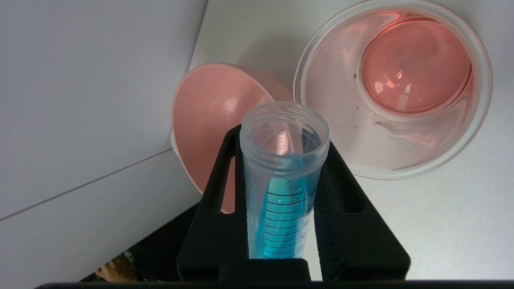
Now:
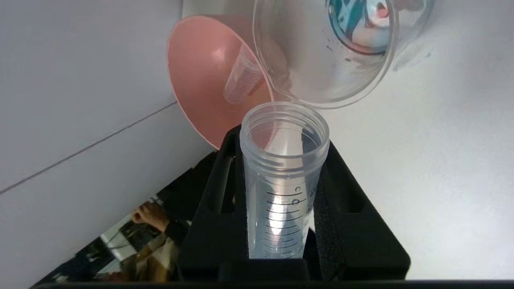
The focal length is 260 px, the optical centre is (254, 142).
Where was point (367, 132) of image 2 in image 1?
[386, 201]
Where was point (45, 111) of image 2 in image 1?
[22, 148]
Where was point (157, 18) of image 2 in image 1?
[166, 63]
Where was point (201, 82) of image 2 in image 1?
[205, 131]
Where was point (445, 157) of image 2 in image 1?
[480, 237]
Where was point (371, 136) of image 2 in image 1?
[391, 206]
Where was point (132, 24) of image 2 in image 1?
[140, 65]
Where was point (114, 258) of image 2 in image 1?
out of view
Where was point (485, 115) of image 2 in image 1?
out of view
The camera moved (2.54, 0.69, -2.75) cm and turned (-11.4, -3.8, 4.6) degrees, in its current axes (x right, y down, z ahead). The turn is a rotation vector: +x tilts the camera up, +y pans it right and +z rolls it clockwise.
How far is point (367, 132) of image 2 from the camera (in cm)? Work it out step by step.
In image 1: (386, 201)
Lens distortion: small
Without the rotation = (386, 201) rotated by (11.4, 3.8, -4.6) degrees = (408, 138)
Shift in x = 408 − 367 = 41 px
Pixels from centre = 408 − 254 = 154 px
Depth = (focal length × move right − pixels from centre × move ahead) ÷ shift = (260 × 2.54 − 154 × (-2.75)) ÷ 41 = (660.4 − (-423.5)) ÷ 41 = 1083.9 ÷ 41 = 26.4 cm
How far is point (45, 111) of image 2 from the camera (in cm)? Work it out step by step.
In image 1: (22, 148)
Lens distortion: small
Without the rotation = (22, 148) rotated by (11.4, 3.8, -4.6) degrees = (49, 114)
Shift in x = 49 − 45 = 4 px, too small to triangulate
Depth by eye ≈ 28.6 cm
